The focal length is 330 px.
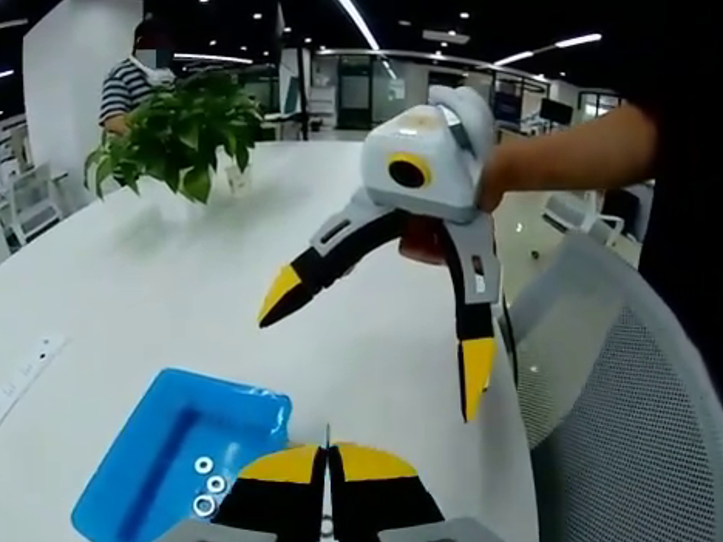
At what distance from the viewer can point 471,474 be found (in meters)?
0.224

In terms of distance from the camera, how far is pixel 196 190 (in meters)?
0.568

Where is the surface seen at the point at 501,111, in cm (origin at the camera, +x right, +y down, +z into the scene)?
(267.8, -300.7, 524.3)

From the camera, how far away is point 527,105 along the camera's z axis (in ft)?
16.654

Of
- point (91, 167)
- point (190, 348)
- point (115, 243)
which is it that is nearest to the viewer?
point (190, 348)

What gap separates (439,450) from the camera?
247 millimetres

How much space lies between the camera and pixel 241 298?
0.421 meters

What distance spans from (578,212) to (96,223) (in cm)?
237.0

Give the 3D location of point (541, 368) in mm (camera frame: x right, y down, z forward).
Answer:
(212, 107, 326)

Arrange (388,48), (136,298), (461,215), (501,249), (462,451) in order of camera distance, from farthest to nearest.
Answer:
(388,48) > (501,249) > (136,298) > (462,451) > (461,215)

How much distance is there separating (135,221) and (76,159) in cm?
238.1

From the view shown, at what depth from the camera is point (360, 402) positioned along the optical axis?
29.1cm

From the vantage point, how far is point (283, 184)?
908 millimetres

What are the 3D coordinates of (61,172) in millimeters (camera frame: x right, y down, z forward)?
(-2553, -955, 1841)

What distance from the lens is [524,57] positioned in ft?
14.998

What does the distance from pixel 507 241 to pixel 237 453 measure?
9.378ft

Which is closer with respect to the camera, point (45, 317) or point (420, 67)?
point (45, 317)

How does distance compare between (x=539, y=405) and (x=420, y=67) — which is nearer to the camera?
(x=539, y=405)

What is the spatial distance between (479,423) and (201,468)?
0.824ft

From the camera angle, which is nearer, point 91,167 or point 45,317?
point 45,317

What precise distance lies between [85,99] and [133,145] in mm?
2680

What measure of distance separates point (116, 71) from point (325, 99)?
5563mm

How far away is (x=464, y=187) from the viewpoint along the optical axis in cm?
18.5
